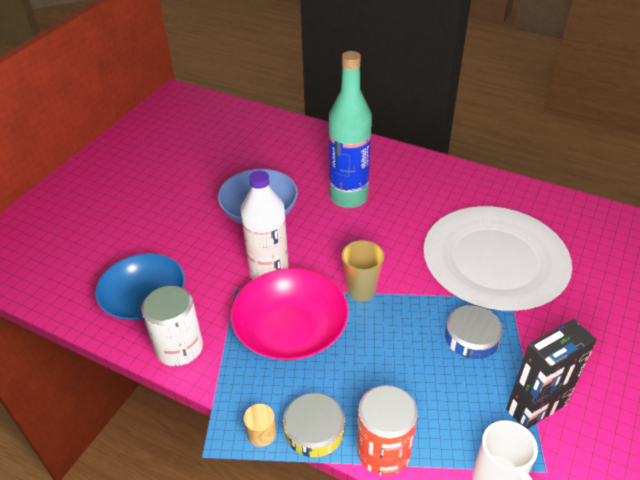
Query: What's the distance to the spot at pixel x=501, y=457 from the camera position?
Result: 87.3cm
Query: Tell me the distance from the camera to the box at pixel x=549, y=373.
Result: 80.7cm
Query: i need the depth for the bowl at pixel x=289, y=313
Result: 105.7cm
Query: Relative to the camera, is the spot at pixel x=590, y=369 nearer than the spot at pixel x=437, y=250?
Result: yes
Query: I'd like the distance from the camera to the bottle at pixel x=264, y=227.
Result: 101.1cm
Query: how far is it the spot at pixel x=590, y=369 to the box at pixel x=549, y=373
Result: 20.9cm
Query: Which one is closer to the lens, the spot at pixel x=614, y=79 or the plate at pixel x=497, y=258, in this image?
Result: the plate at pixel x=497, y=258
Query: Is the spot at pixel x=627, y=326 nearer to the camera than the spot at pixel x=514, y=30, or the other way round?
Result: the spot at pixel x=627, y=326
